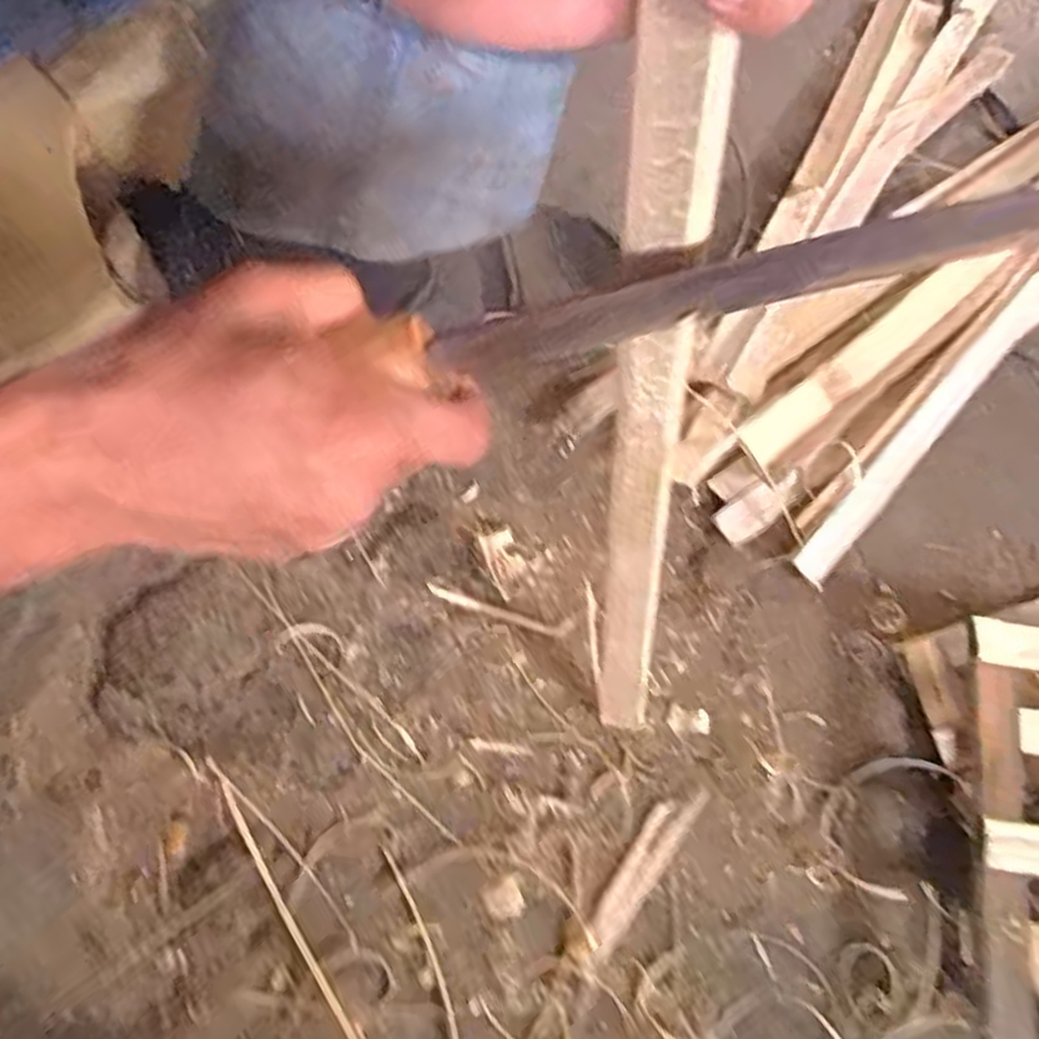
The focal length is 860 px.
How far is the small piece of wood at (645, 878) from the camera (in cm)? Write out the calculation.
Endpoints: (699, 789), (594, 965)
True size ~ 10.8 cm
Apparent size = sqrt((699 - 594)**2 + (965 - 789)**2) = 205 px
Depth = focal length * true size / apparent size = 860 * 10.8 / 205 = 45.3 cm
